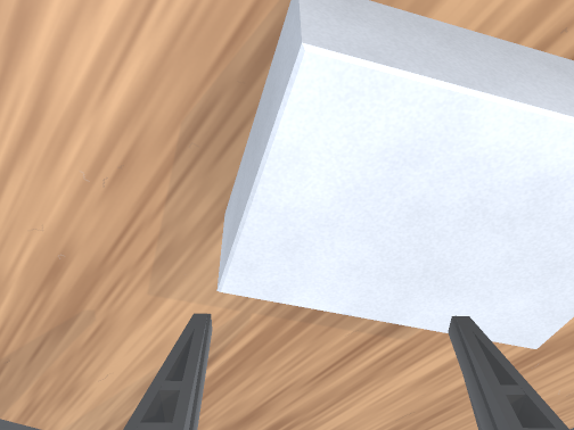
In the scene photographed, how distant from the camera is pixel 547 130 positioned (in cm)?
9.8

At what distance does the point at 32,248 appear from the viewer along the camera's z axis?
15.9 cm

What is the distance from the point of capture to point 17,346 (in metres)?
0.196

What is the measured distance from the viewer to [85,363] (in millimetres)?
204

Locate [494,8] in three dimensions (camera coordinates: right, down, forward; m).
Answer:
(0.042, -0.042, 0.112)

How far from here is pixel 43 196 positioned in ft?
0.476

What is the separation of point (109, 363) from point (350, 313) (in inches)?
4.45

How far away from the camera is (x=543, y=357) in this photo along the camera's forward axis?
0.203 meters

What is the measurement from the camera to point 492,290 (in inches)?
5.10

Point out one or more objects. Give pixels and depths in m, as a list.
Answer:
- box (429, 175): 0.105 m

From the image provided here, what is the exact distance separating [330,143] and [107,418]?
0.191m

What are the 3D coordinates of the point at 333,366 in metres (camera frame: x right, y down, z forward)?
(0.018, 0.058, 0.207)

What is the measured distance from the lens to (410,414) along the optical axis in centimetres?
23.4
